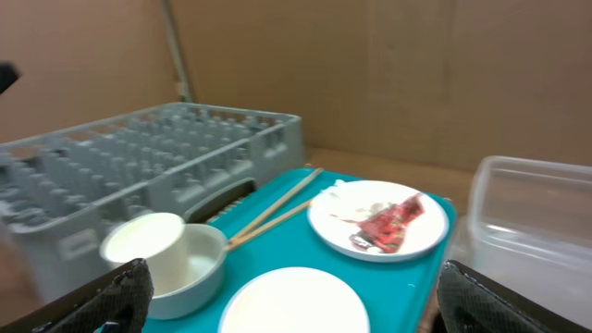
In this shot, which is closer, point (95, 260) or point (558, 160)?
point (95, 260)

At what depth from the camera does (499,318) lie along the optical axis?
0.068 metres

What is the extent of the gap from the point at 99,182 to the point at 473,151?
28.36 inches

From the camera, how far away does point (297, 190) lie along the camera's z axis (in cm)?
52.6

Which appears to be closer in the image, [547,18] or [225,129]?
[547,18]

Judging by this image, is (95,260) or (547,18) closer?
(95,260)

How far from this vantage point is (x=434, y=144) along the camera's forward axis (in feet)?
1.927

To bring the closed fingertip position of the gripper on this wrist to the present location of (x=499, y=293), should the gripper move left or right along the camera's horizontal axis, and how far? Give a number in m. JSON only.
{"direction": "right", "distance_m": 0.049}

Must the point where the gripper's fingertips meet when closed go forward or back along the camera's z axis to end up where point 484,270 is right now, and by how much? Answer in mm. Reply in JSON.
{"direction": "forward", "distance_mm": 164}

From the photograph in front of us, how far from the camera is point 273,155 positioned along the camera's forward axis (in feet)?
1.919

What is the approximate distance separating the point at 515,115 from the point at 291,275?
1.505 ft

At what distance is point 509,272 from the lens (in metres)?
0.249

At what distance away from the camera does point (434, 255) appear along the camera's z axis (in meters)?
0.358

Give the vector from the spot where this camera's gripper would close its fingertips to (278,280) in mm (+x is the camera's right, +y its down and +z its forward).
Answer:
(-14, 79, 201)

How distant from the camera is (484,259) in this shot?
0.833 ft

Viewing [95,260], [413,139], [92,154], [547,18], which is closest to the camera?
[95,260]

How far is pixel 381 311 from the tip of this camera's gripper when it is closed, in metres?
0.252

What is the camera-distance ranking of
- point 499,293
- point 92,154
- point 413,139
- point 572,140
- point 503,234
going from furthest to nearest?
point 92,154 > point 413,139 > point 572,140 > point 503,234 > point 499,293

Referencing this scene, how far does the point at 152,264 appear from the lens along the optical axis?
0.276 meters

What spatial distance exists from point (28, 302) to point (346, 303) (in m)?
0.371

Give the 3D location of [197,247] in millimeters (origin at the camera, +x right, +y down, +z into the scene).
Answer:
(-122, 105, 382)

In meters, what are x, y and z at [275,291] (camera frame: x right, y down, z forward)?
(-0.018, 0.124, 0.293)

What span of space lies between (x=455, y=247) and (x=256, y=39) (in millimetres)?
632

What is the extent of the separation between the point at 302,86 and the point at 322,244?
16.88 inches

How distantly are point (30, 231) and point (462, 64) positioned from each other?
0.642 m

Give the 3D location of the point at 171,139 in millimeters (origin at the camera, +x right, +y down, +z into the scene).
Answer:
(-338, -72, 833)

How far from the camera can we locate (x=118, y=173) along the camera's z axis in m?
0.637
